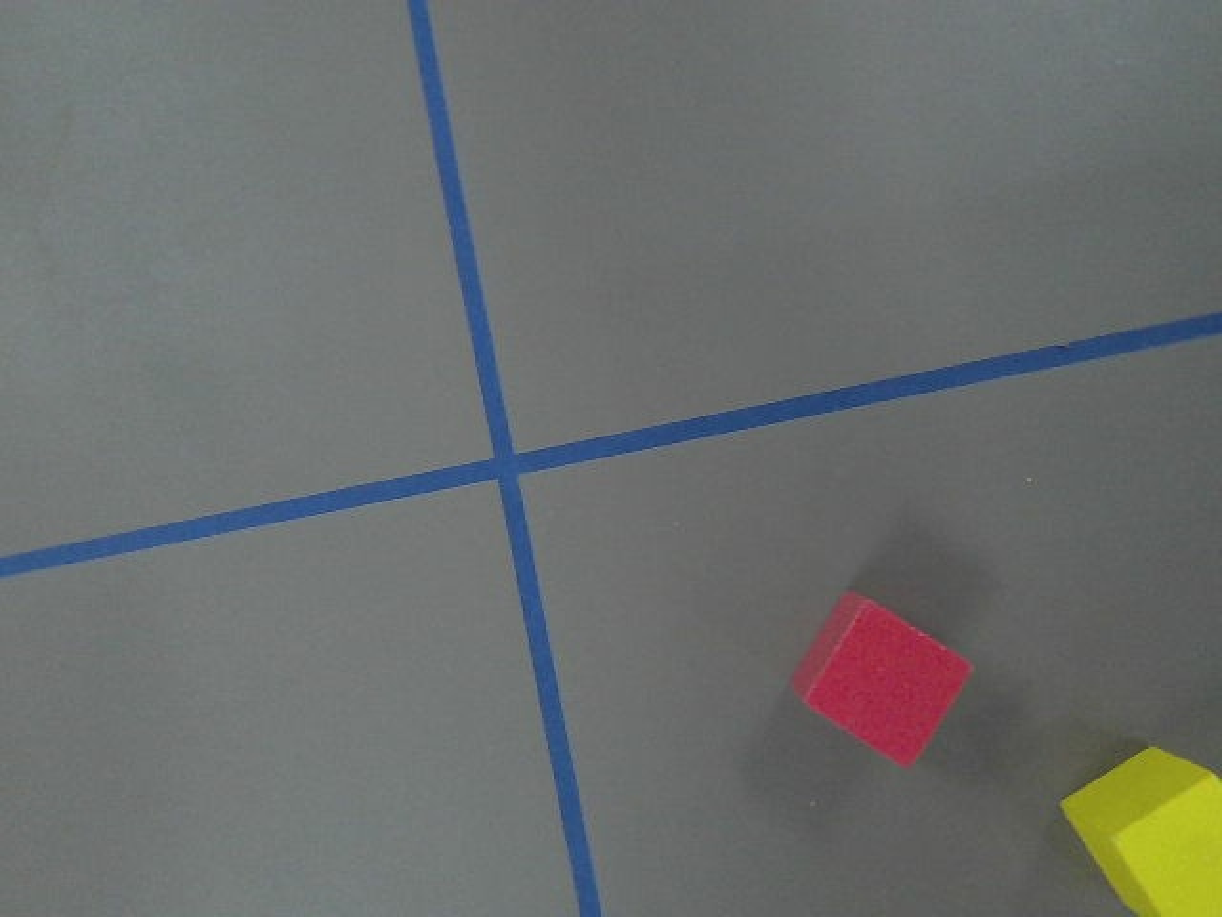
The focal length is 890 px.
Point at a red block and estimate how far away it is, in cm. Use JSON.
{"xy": [875, 673], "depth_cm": 35.3}
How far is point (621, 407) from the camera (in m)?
0.42
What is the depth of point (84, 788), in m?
0.43
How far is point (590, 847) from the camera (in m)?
0.41
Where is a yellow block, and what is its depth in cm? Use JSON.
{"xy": [1148, 820], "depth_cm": 34.7}
